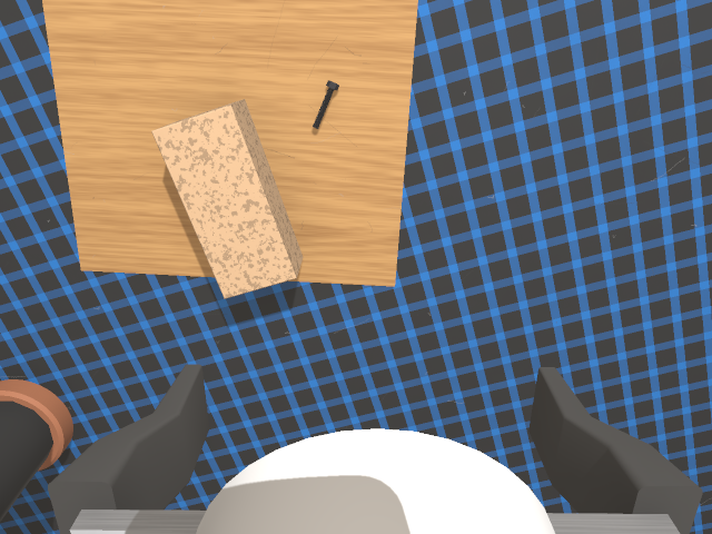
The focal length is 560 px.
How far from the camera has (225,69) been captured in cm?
40.1

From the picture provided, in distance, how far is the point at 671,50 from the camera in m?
0.392

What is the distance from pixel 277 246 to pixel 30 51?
0.225 m

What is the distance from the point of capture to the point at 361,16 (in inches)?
15.23

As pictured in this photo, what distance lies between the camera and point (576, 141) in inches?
16.40

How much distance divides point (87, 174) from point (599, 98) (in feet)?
1.274

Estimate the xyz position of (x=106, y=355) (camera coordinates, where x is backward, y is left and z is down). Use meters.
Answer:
(-0.491, 0.220, 0.078)

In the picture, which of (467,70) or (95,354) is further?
(95,354)

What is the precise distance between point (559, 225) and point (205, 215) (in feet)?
0.889

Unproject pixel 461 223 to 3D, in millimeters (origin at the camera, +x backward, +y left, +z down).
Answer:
(-441, -83, -35)

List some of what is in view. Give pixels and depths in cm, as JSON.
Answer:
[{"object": "bolt", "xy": [325, 102], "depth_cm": 40.3}, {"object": "box", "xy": [231, 198], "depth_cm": 38.8}]

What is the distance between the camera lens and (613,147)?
1.370 ft

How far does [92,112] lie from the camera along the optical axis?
414 millimetres

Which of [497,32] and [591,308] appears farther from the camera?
[591,308]

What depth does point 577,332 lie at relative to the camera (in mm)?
475

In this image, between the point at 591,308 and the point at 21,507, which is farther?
the point at 21,507

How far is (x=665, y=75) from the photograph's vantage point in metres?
0.398

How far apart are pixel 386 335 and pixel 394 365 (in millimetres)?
31
